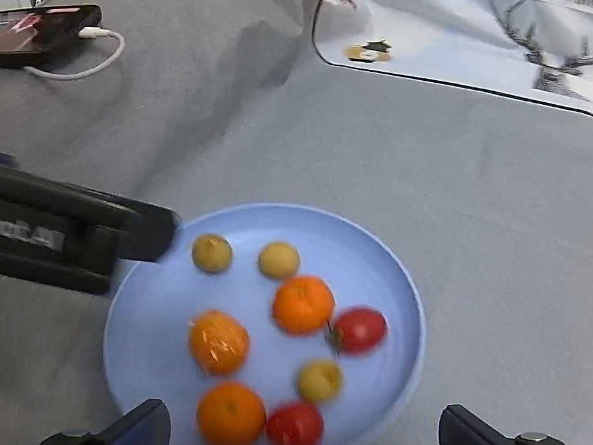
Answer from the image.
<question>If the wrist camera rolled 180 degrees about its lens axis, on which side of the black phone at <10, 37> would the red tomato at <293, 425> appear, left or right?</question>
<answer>left</answer>
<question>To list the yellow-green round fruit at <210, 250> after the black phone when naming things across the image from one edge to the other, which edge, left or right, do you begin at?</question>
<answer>left</answer>
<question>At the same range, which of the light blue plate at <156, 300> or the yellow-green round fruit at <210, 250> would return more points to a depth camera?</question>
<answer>the light blue plate</answer>
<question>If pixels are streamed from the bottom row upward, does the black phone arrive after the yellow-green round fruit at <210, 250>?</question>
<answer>yes</answer>
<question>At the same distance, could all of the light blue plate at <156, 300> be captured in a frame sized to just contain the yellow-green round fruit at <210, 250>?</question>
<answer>no</answer>
